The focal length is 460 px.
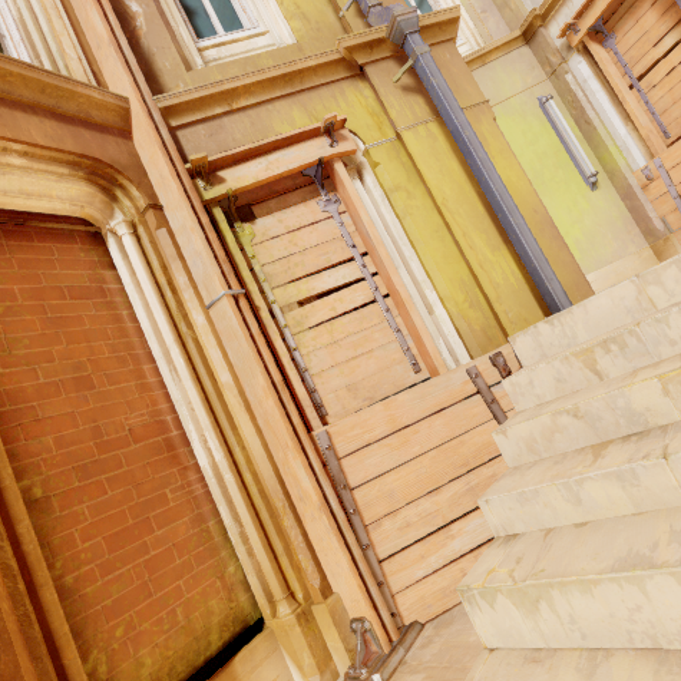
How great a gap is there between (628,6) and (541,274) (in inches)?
235

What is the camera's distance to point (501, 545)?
211 centimetres

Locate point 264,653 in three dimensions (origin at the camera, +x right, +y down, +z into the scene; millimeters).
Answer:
(-510, 2080, 2854)

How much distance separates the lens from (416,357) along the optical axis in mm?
4088

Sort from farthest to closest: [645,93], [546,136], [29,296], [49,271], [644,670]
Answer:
[546,136], [645,93], [49,271], [29,296], [644,670]

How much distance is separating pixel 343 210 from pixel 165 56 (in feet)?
7.32

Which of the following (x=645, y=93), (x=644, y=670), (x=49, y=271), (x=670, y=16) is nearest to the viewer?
(x=644, y=670)

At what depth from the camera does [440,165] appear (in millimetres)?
4353

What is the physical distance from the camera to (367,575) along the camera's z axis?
3.14 metres

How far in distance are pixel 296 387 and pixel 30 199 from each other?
2304mm

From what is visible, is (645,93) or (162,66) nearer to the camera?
(162,66)

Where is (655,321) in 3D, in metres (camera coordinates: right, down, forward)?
(1.64, -0.08, 2.57)

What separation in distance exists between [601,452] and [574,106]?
25.2ft

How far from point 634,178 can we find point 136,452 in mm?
8175

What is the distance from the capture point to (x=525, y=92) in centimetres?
827

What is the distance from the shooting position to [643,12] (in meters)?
7.17

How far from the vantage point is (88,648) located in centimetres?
226

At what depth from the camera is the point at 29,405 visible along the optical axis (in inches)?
104

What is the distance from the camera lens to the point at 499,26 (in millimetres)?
8800

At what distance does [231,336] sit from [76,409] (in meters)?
1.17

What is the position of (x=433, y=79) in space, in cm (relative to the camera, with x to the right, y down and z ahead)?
(77, -220, 420)

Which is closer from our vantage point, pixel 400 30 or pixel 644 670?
pixel 644 670

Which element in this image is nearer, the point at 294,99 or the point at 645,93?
the point at 294,99
